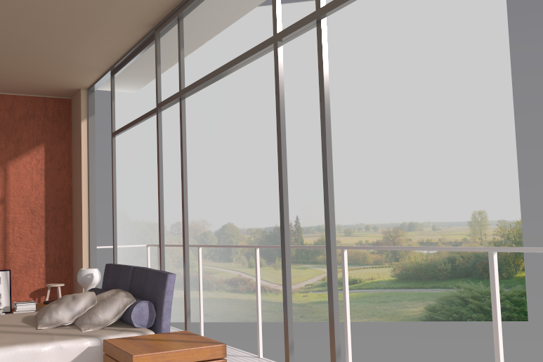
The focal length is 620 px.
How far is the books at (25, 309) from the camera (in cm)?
783.1
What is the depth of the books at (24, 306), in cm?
783.4
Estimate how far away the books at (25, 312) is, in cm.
781.1
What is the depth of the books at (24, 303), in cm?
784.2
